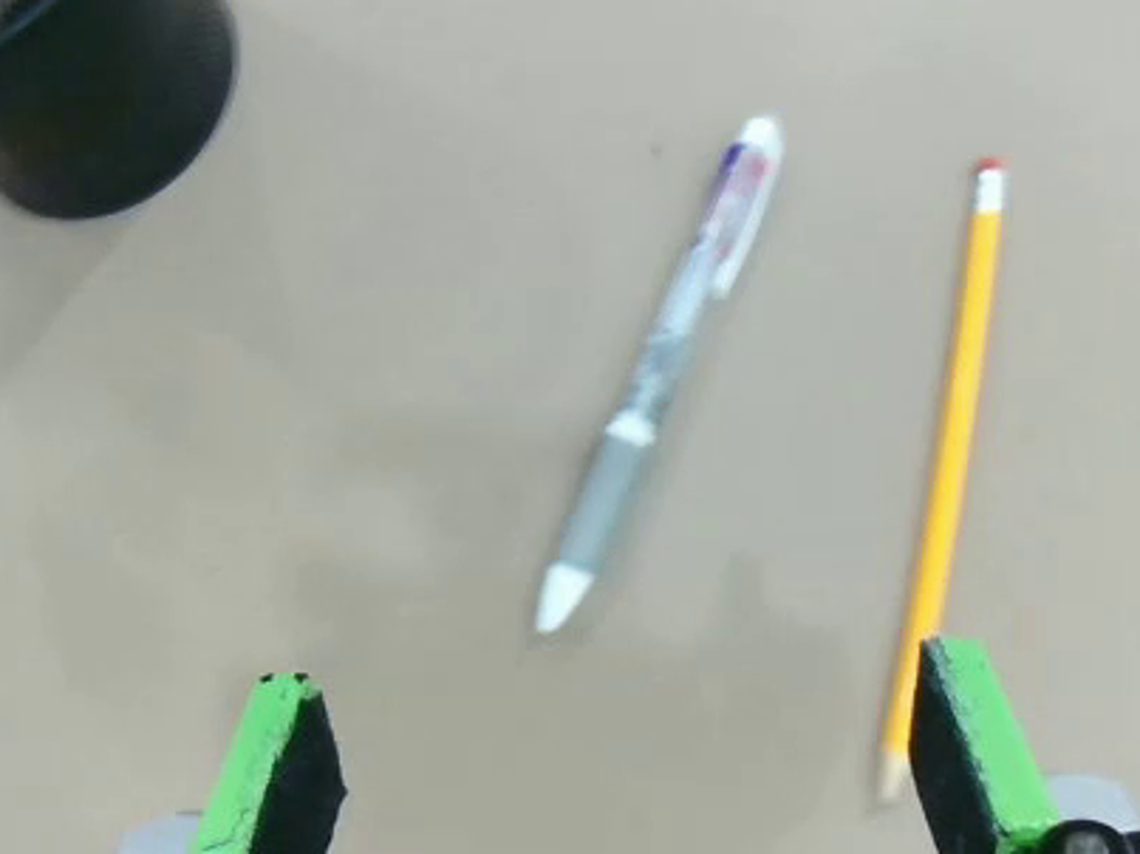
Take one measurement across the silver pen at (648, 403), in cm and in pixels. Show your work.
Actual size ≈ 14.7 cm
Edges: (548, 633), (773, 120)
Size in pixels = √((773 - 548)² + (633 - 120)²) = 560 px
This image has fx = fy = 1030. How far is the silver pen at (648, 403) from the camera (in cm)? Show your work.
Distance from the camera = focal length · actual size / size in pixels = 1030 · 14.7 / 560 = 27.0 cm
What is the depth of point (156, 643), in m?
0.236
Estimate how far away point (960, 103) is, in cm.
28.0
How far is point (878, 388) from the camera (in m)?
0.268
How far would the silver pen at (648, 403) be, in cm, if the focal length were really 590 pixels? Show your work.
Distance from the camera = focal length · actual size / size in pixels = 590 · 14.7 / 560 = 15.5 cm
